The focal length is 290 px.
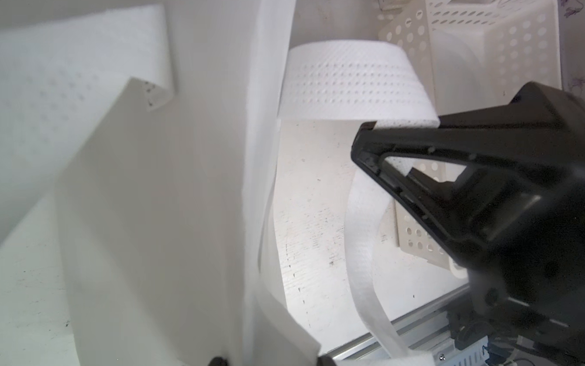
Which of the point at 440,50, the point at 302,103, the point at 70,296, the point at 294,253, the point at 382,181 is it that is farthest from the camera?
the point at 440,50

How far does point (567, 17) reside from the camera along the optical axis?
612 mm

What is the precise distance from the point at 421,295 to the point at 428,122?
0.362 m

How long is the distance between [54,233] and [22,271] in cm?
4.0

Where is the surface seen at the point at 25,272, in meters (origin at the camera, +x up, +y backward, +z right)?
(-0.075, -0.241, -0.239)

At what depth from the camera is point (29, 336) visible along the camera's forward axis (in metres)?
0.241

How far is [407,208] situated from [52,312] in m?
0.311

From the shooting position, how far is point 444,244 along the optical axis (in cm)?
15.0

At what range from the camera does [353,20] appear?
1.236ft

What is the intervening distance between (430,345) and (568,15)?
2.061ft

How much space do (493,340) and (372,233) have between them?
457 mm

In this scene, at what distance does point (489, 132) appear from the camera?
12.9 cm

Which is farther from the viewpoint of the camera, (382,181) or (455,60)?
(455,60)

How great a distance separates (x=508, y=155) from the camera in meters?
0.121

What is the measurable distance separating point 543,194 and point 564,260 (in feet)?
0.081

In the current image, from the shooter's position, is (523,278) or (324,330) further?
(324,330)

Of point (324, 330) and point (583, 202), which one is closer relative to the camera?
point (583, 202)

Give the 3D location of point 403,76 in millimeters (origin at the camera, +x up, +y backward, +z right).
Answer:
(40, -126, 44)

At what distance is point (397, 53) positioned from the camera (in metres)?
0.124

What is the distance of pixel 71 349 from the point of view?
254 mm

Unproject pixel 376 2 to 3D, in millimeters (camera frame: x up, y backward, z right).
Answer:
(210, -391, 103)

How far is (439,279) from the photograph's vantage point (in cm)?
44.0

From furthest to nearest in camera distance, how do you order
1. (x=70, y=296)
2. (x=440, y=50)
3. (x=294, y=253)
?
(x=440, y=50) → (x=294, y=253) → (x=70, y=296)
